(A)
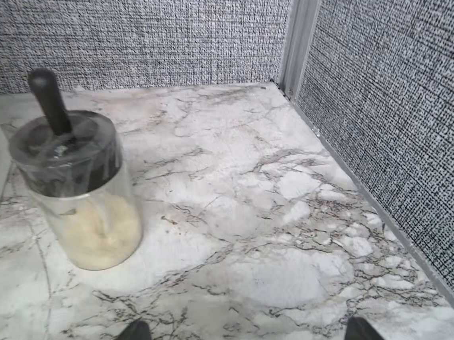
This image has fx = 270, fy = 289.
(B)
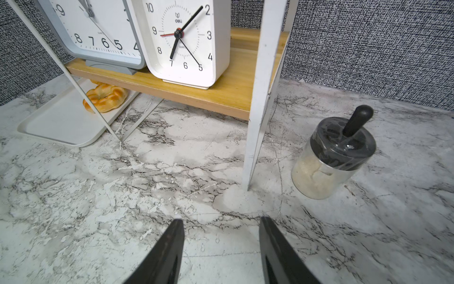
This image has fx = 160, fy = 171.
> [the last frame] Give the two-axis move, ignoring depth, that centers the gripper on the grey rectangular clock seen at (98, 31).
Left by 6.1 inches, up by 4.3 inches
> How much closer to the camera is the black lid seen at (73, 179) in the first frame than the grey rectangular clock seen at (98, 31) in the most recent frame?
1.1 inches
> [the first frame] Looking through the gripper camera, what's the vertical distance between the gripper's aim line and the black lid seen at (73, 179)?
Up by 0.6 inches
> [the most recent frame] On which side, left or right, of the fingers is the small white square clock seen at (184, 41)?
Left
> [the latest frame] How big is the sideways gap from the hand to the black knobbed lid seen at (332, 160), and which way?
Right by 5.1 inches
